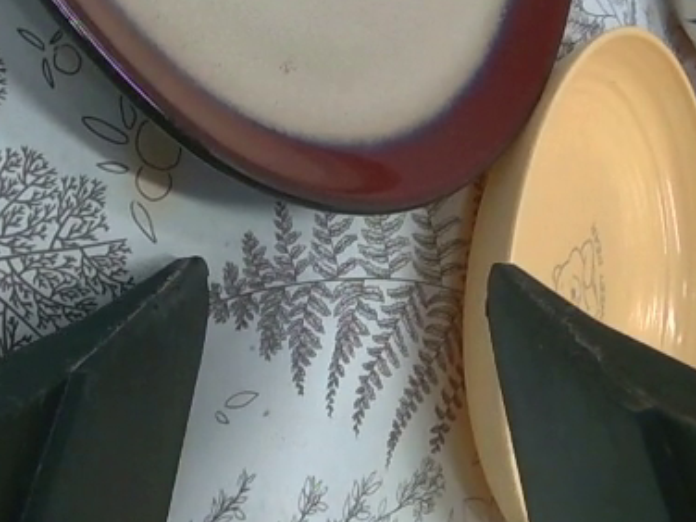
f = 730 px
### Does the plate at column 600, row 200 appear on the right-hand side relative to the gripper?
yes

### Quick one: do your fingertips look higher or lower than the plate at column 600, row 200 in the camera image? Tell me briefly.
The fingertips are lower in the camera image.

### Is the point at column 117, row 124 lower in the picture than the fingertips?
No.

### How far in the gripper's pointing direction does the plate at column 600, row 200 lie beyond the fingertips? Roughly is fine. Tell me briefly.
Around 4 inches to go.

